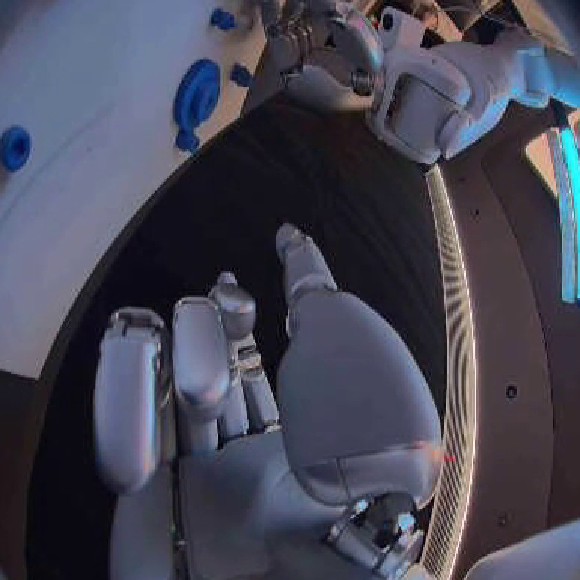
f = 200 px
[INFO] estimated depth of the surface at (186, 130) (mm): 171
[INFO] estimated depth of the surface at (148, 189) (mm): 178
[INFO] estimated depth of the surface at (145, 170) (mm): 156
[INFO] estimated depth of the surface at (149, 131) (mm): 132
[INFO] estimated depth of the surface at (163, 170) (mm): 189
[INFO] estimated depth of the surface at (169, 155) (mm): 184
